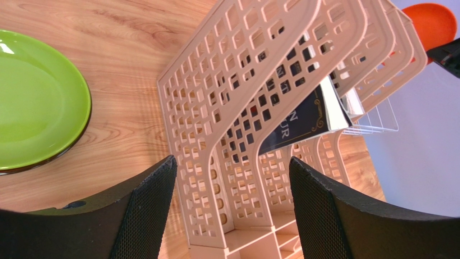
Which half of the photo would you search to find the lime green plate at column 37, row 97, left or right? Return JSON. Answer: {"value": "left"}
Would taping a card over the left half of the image leave the lime green plate at column 37, row 97 mostly uncovered? Return JSON. Answer: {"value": "no"}
